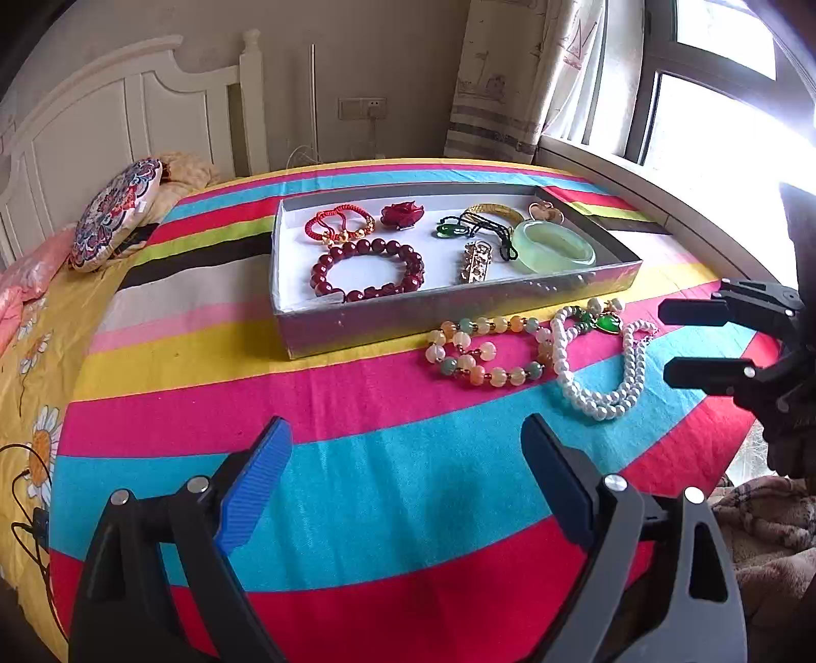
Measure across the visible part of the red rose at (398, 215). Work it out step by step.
Real size: about 3.8 cm
Edges: (380, 219), (424, 211)
Apparent size = sqrt((424 - 380)^2 + (219 - 211)^2) = 45 px
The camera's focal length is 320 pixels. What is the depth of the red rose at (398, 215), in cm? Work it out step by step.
Distance from the camera = focal length * real size / apparent size = 320 * 3.8 / 45 = 27.0 cm
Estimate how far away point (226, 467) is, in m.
0.08
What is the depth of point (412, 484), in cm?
12.1
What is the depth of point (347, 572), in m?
0.09
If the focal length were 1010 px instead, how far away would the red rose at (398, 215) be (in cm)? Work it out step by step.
Distance from the camera = focal length * real size / apparent size = 1010 * 3.8 / 45 = 85.3 cm
